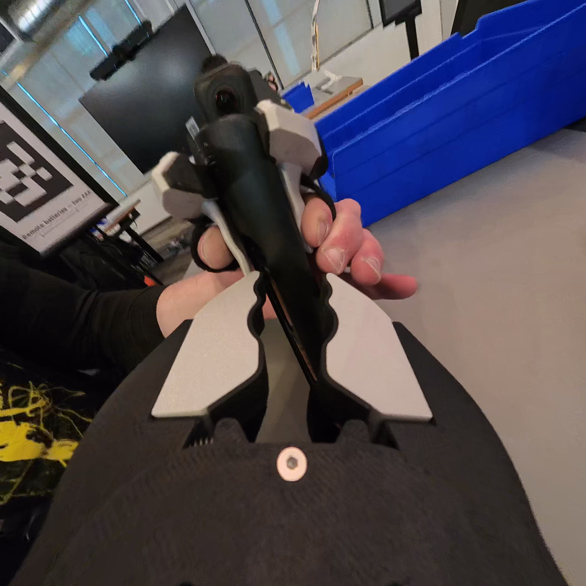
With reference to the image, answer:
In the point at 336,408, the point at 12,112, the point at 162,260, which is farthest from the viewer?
the point at 162,260

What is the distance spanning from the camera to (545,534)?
0.101 m

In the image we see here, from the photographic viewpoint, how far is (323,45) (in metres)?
3.807

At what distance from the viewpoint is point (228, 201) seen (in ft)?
0.378

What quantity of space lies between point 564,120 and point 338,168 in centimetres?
24.1

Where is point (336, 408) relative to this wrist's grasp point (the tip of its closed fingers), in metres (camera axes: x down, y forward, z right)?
(0.042, -0.073, 0.013)

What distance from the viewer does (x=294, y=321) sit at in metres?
0.143

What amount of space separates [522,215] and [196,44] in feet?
12.514

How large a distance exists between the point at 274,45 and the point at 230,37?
0.657 meters

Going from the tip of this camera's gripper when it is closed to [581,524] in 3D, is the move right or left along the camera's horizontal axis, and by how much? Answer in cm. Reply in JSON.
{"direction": "right", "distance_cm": 11.7}

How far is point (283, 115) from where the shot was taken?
3.17 inches

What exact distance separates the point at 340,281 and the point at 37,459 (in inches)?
13.00

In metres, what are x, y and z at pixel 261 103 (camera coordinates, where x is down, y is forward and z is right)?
(-0.065, 0.084, -0.011)

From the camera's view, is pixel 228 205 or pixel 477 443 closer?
pixel 477 443

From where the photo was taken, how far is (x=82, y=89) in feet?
12.824

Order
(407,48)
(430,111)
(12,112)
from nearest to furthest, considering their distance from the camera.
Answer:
(430,111)
(12,112)
(407,48)

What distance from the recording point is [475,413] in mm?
63

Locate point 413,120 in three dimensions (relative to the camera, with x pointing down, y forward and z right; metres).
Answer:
(-0.167, 0.237, 0.116)

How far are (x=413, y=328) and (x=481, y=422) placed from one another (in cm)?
13.8

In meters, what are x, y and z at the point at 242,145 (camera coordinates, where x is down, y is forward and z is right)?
(-0.059, 0.098, -0.020)

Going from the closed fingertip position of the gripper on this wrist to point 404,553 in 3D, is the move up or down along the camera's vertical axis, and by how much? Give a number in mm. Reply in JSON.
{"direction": "down", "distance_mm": 50}

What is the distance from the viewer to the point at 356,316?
0.315 ft

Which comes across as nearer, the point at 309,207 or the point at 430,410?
the point at 430,410

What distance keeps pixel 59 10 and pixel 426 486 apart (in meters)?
5.493

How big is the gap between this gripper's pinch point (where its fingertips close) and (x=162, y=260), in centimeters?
379.8

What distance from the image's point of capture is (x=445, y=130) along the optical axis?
0.248 metres
